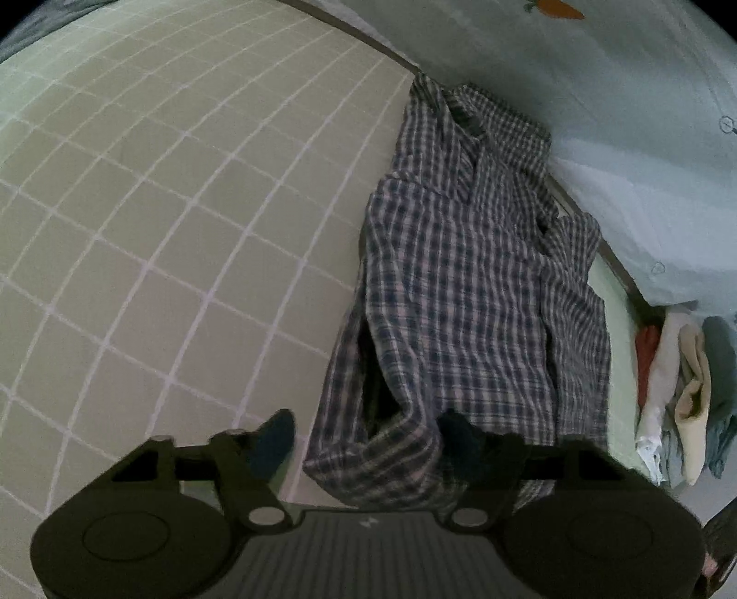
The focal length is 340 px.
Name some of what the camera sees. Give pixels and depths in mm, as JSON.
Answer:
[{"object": "green gridded mat", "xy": [161, 208], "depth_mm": 172}]

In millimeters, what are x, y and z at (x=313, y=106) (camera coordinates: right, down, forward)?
(-59, -198, 275)

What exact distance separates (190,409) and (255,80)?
0.927 feet

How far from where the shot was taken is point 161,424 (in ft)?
0.463

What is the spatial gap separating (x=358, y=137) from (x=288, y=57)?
135 millimetres

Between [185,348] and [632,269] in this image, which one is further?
[632,269]

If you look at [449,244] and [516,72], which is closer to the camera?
[449,244]

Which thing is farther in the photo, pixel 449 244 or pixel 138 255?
pixel 449 244

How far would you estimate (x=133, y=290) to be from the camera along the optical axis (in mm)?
152

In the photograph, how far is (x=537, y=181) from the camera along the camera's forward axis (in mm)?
397

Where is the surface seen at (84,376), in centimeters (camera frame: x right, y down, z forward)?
(-14.7, 3.0, 12.4)

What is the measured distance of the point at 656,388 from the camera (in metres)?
0.416

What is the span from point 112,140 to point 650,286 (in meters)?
0.793

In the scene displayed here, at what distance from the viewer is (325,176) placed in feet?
0.829

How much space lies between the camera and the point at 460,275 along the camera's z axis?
0.803ft

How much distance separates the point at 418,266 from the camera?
0.232 metres

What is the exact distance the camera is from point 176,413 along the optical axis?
0.484ft

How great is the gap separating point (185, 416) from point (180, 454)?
83mm
